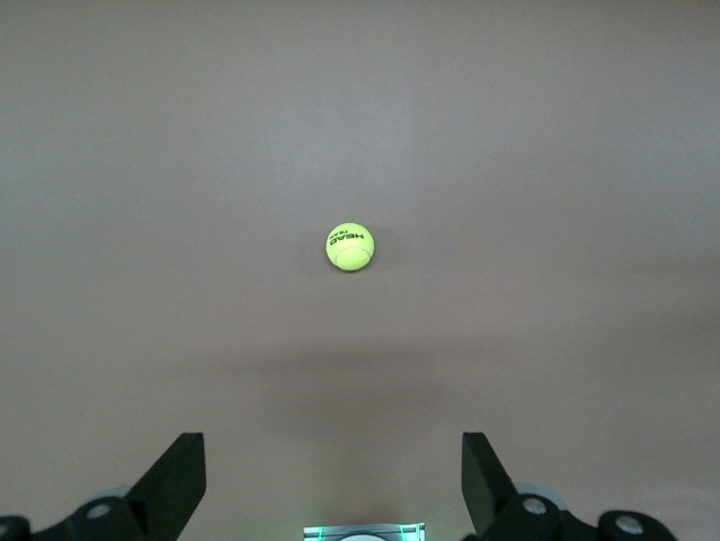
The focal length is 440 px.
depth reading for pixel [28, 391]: 64 cm
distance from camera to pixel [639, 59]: 59 cm
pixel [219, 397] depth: 65 cm
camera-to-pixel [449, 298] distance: 64 cm
